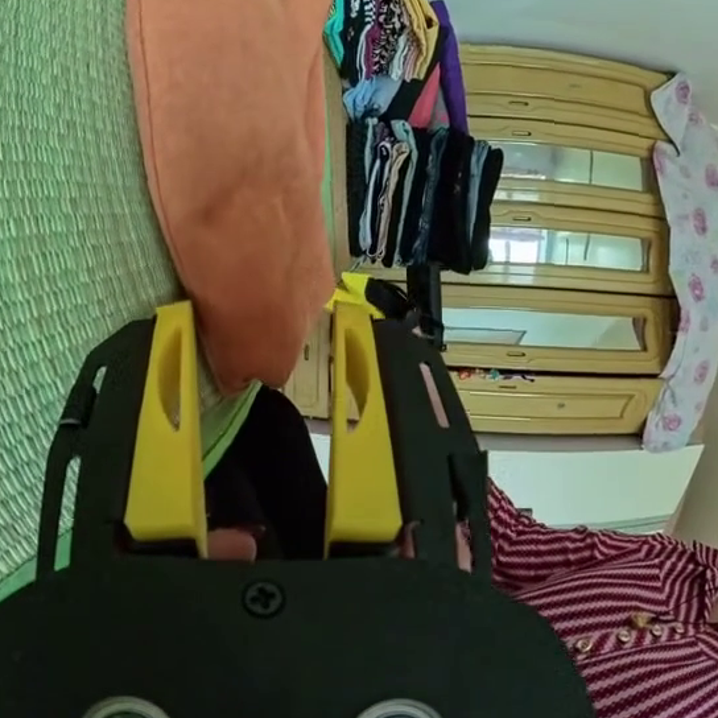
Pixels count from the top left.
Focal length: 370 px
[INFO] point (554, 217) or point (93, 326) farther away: point (554, 217)
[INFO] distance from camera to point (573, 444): 1.830 m
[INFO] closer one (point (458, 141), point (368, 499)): point (368, 499)
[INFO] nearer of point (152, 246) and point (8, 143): point (8, 143)
